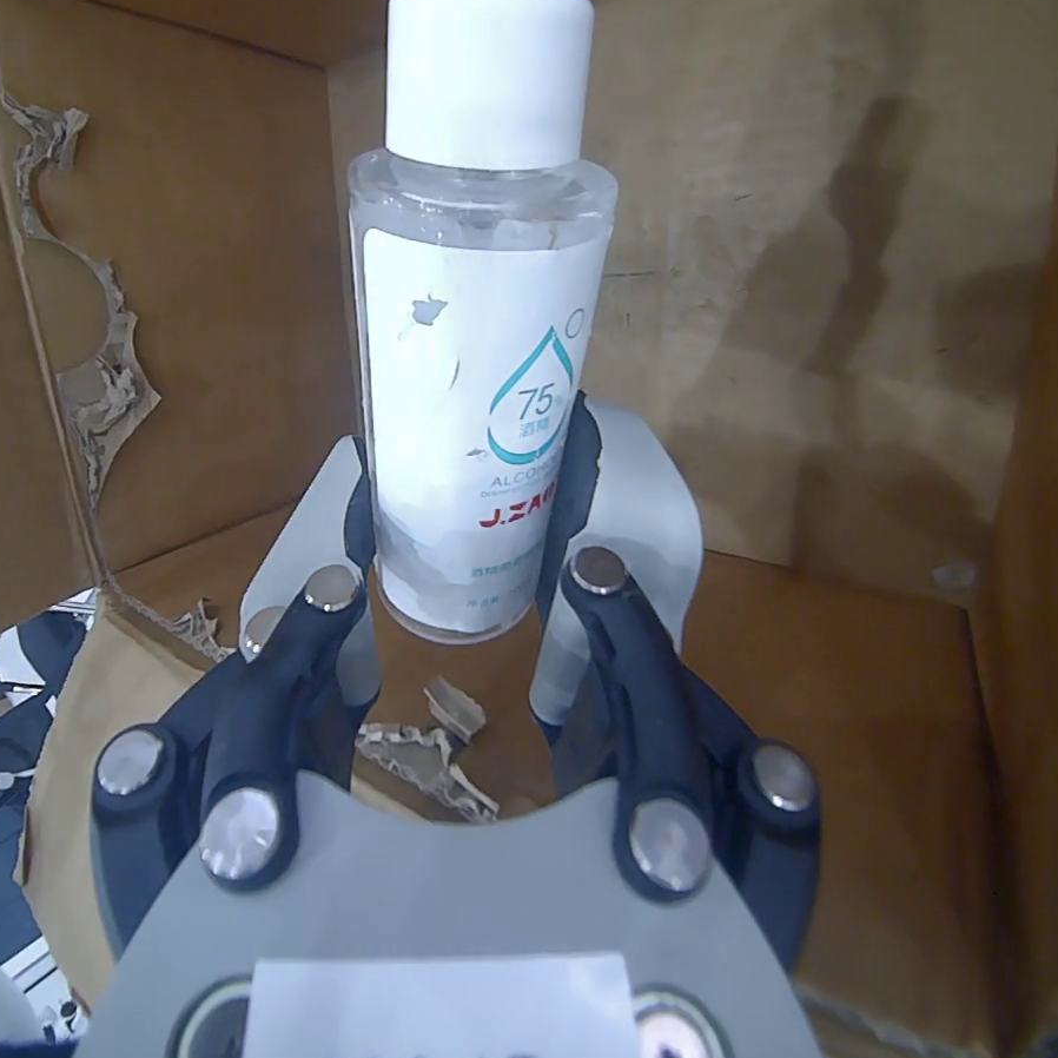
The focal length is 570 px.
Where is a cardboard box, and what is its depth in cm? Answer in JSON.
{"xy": [923, 137], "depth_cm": 15.5}
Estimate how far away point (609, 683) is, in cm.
7.4
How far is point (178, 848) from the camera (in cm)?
6.4
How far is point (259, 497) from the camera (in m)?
0.286
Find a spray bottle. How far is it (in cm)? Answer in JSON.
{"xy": [477, 219], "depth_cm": 7.5}
